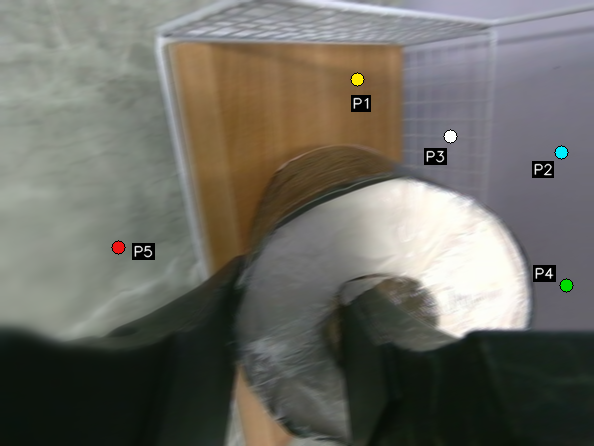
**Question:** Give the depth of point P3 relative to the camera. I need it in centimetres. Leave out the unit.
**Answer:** 29.1

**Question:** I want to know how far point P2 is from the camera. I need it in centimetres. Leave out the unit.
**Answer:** 25.1

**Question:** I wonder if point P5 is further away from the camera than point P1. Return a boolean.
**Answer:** False

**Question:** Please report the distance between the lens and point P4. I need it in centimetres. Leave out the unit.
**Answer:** 26.1

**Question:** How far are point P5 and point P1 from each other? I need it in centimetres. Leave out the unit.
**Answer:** 19.1

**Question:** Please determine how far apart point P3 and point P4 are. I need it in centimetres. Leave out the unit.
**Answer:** 13.9

